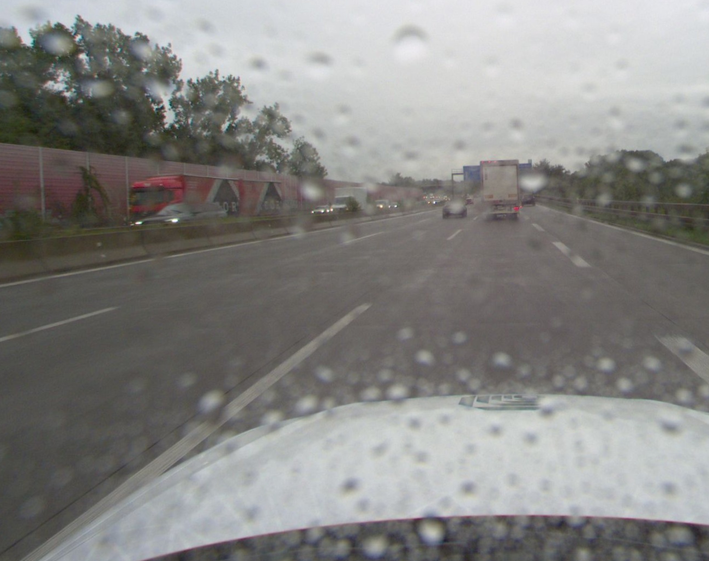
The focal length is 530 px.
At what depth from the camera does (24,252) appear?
47.1 ft

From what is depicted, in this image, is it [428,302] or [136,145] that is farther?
[136,145]

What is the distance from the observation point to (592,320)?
19.5 ft

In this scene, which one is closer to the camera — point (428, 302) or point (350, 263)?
point (428, 302)

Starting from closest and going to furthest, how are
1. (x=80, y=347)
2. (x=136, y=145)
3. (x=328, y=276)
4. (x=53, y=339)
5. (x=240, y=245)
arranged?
(x=80, y=347) < (x=53, y=339) < (x=328, y=276) < (x=240, y=245) < (x=136, y=145)

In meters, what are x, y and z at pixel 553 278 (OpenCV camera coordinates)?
(3.64, 0.02, 9.30)

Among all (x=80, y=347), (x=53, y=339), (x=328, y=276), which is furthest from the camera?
(x=328, y=276)

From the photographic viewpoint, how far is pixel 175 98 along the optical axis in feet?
272

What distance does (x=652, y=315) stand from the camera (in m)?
6.03

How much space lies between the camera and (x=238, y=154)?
70139 millimetres

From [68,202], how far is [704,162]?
4270cm

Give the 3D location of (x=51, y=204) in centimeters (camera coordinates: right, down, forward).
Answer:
(-1992, -555, 4287)

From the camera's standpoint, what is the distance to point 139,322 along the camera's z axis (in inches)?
313

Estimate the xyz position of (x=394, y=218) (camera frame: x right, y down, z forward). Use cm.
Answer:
(375, -546, 4829)

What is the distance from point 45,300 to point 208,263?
5049 millimetres

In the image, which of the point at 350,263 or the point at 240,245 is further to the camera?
the point at 240,245

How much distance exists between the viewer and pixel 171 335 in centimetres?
711

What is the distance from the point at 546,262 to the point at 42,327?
8.72 meters

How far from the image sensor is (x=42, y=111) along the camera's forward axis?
5306 cm

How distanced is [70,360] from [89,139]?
1893 inches

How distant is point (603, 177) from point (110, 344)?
6164cm

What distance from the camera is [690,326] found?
5450 mm

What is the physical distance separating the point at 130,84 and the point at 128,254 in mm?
57343
